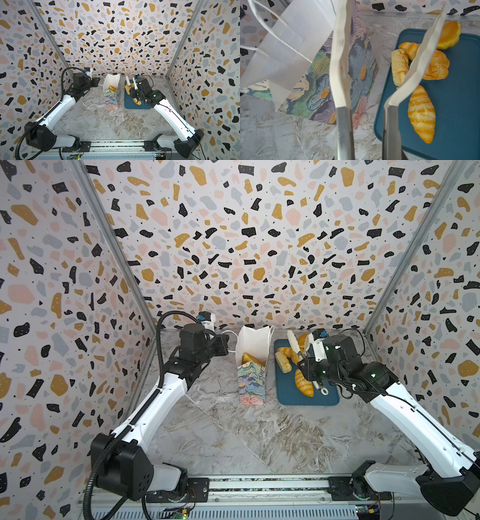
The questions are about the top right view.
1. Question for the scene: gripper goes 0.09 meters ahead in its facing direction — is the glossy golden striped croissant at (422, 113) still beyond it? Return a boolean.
True
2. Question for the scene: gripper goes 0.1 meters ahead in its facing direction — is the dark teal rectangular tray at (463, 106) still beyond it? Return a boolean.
True
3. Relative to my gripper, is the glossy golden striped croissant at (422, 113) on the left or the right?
It's right for the glossy golden striped croissant at (422, 113).
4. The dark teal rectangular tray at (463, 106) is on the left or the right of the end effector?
Right!
